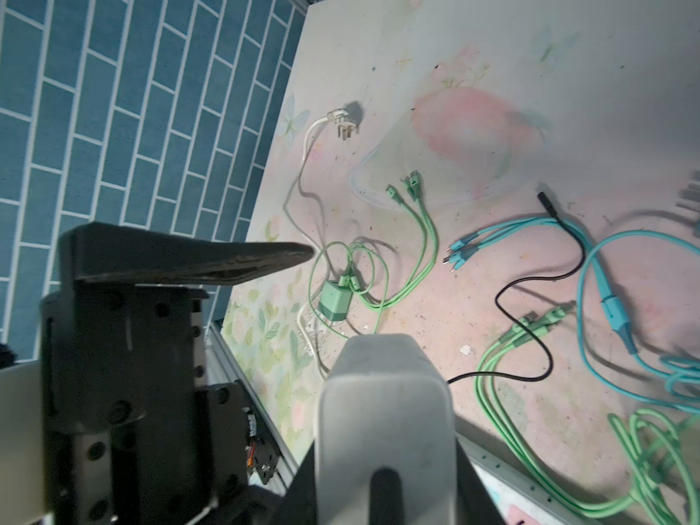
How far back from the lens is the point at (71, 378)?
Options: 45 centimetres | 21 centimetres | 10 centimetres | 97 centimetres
10 centimetres
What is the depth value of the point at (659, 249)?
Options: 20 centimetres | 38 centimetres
20 centimetres
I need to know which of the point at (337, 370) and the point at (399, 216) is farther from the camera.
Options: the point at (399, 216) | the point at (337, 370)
the point at (399, 216)
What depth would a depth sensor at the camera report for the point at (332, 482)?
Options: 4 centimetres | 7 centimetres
7 centimetres
